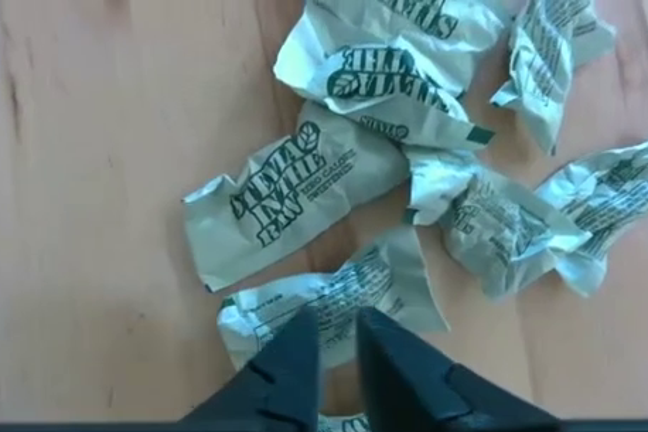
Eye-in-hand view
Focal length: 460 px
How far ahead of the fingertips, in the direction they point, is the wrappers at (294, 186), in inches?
0.7 inches
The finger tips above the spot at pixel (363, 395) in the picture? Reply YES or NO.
YES
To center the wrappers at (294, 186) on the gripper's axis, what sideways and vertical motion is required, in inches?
left by 0.5 inches, then up by 1.2 inches
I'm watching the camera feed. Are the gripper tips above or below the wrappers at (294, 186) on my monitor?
below
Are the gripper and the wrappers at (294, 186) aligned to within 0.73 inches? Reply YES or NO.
NO
